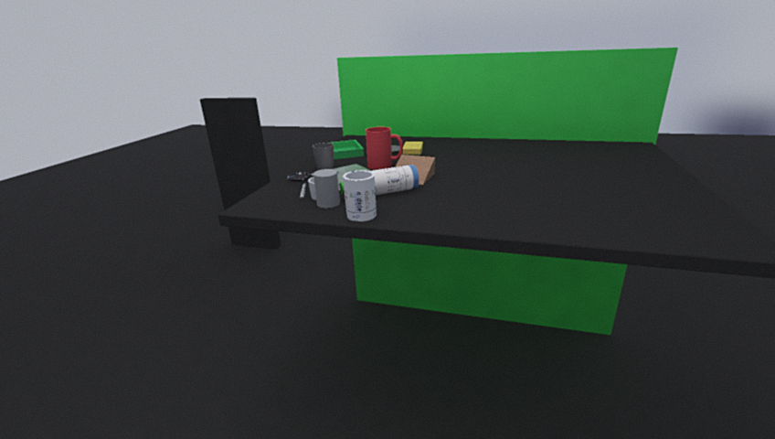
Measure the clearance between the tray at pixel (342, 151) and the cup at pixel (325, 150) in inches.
3.4

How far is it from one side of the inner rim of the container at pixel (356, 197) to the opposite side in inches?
2.3

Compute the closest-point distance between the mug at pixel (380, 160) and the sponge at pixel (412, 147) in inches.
3.4

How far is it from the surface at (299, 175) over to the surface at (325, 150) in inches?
4.2

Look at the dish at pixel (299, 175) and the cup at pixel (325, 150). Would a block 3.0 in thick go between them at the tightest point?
No

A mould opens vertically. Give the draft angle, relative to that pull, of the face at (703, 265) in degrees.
1

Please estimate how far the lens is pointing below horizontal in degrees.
24

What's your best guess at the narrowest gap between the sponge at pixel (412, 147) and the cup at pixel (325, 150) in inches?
9.3

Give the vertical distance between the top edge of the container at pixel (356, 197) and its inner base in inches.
3.6

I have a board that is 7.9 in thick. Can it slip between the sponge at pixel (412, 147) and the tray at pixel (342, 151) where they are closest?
No

